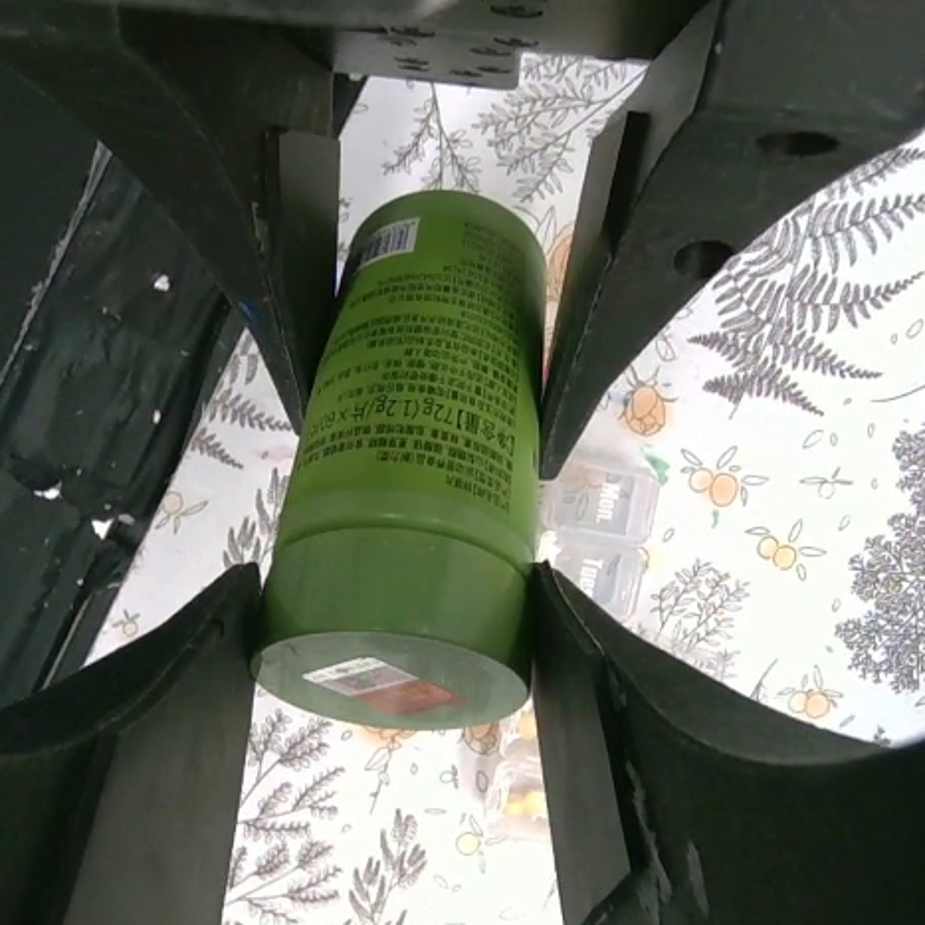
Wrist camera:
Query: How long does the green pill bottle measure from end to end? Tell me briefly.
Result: The span of the green pill bottle along its longest direction is 11.2 centimetres.
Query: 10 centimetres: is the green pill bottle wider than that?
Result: No
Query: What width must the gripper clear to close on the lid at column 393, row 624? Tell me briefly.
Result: The real width of the lid at column 393, row 624 is roughly 4.3 centimetres.
